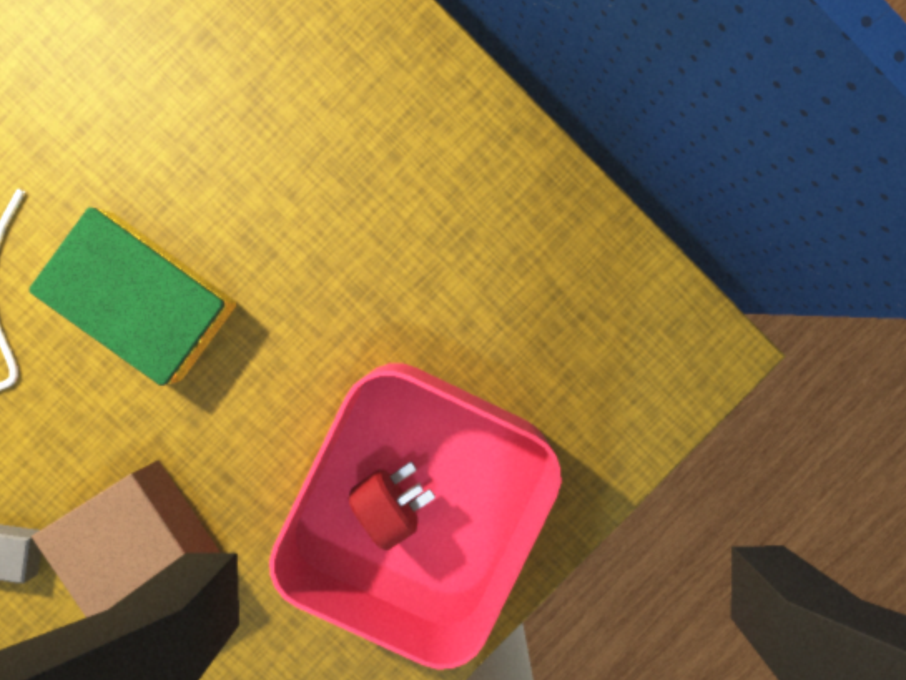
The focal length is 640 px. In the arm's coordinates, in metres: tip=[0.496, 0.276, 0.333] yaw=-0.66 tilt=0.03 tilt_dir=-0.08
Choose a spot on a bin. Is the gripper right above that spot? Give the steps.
Bin: at (457, 527)
Going straight down, the gripper lands at: (469, 377)
Error right in the picture ≈ -0.009 m
Error up in the picture ≈ -0.102 m
Picture right, in the arm's axes = (cos(yaw), sin(yaw)) = (cos(-0.66), sin(-0.66)) = (0.790, -0.613)
Picture up, in the arm's axes = (-sin(yaw), cos(yaw)) = (0.613, 0.790)
Move = error right × picture right + error up × picture up = -0.009 × (0.790, -0.613) + (-0.102) × (0.613, 0.790) = (-0.070, -0.075) m
Goal = tip + move = (0.496, 0.276) + (-0.070, -0.075) = (0.426, 0.201) m
Distance to move = √((-0.070)² + (-0.075)²) = 0.103 m
Lined up (within 0.02 m)? 0.103 ≥ 0.02, so no
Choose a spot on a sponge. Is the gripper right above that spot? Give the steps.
Sponge: at (132, 296)
Going straight down, the gripper lands at: (469, 377)
Error right in the picture ≈ -0.209 m
Error up in the picture ≈ 0.057 m
Picture right, in the arm's axes = (cos(yaw), sin(yaw)) = (cos(-0.66), sin(-0.66)) = (0.790, -0.613)
Picture up, in the arm's axes = (-sin(yaw), cos(yaw)) = (0.613, 0.790)
Move = error right × picture right + error up × picture up = -0.209 × (0.790, -0.613) + 0.057 × (0.613, 0.790) = (-0.130, 0.173) m
Goal = tip + move = (0.496, 0.276) + (-0.130, 0.173) = (0.366, 0.449) m
Distance to move = √((-0.130)² + 0.173²) = 0.216 m
Lined up (within 0.02 m)? 0.216 ≥ 0.02, so no
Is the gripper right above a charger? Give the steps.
Charger: at (388, 506)
Going straight down, the gripper lands at: (469, 377)
Error right in the picture ≈ -0.051 m
Error up in the picture ≈ -0.075 m
Picture right, in the arm's axes = (cos(yaw), sin(yaw)) = (cos(-0.66), sin(-0.66)) = (0.790, -0.613)
Picture up, in the arm's axes = (-sin(yaw), cos(yaw)) = (0.613, 0.790)
Move = error right × picture right + error up × picture up = -0.051 × (0.790, -0.613) + (-0.075) × (0.613, 0.790) = (-0.086, -0.028) m
Goal = tip + move = (0.496, 0.276) + (-0.086, -0.028) = (0.410, 0.248) m
Distance to move = √((-0.086)² + (-0.028)²) = 0.090 m
Lined up (within 0.02 m)? 0.090 ≥ 0.02, so no
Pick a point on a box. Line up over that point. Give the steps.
Box: at (122, 537)
Going straight down, the gripper lands at: (469, 377)
Error right in the picture ≈ -0.215 m
Error up in the picture ≈ -0.091 m
Picture right, in the arm's axes = (cos(yaw), sin(yaw)) = (cos(-0.66), sin(-0.66)) = (0.790, -0.613)
Picture up, in the arm's axes = (-sin(yaw), cos(yaw)) = (0.613, 0.790)
Move = error right × picture right + error up × picture up = -0.215 × (0.790, -0.613) + (-0.091) × (0.613, 0.790) = (-0.226, 0.060) m
Goal = tip + move = (0.496, 0.276) + (-0.226, 0.060) = (0.270, 0.336) m
Distance to move = √((-0.226)² + 0.060²) = 0.234 m
Already lined up (within 0.02 m)? 0.234 ≥ 0.02, so no
